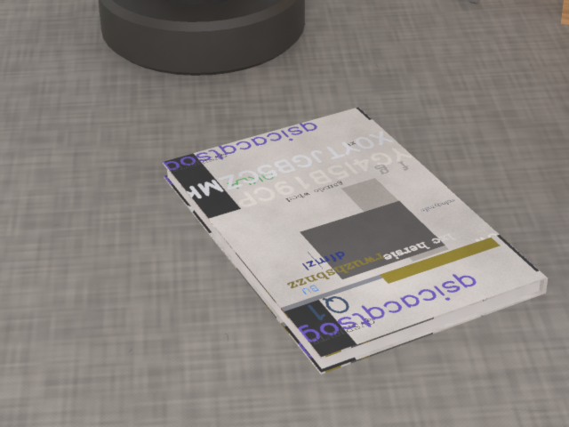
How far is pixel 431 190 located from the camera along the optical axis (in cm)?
66.2

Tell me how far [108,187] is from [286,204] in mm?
98

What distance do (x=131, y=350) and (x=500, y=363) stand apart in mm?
161

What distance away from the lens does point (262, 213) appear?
0.647m

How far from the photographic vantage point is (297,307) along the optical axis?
23.14 inches

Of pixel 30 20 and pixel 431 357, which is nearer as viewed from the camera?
pixel 431 357

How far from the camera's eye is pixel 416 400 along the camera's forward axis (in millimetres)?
552

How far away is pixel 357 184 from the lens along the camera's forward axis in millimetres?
667

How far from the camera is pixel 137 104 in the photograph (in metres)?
0.753

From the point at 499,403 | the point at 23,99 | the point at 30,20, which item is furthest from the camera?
the point at 30,20

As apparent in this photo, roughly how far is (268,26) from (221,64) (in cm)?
3.5

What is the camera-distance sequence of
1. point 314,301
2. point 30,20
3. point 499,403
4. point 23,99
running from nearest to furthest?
point 499,403, point 314,301, point 23,99, point 30,20

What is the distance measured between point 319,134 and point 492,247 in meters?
0.129

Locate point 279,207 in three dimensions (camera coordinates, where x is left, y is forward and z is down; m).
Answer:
(0.002, 0.651, -0.003)

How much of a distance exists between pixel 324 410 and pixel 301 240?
0.106 meters

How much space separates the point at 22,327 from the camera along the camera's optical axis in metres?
0.594

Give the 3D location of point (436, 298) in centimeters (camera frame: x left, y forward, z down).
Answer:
(-6.8, 59.2, 3.8)

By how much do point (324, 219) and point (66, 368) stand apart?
14.9 centimetres

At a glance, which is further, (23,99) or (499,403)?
(23,99)

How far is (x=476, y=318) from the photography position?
1.954 feet

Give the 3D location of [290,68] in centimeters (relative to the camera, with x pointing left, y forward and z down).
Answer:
(-0.3, 78.6, -8.6)

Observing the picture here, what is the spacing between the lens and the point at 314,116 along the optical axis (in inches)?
29.14

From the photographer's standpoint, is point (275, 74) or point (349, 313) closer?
point (349, 313)
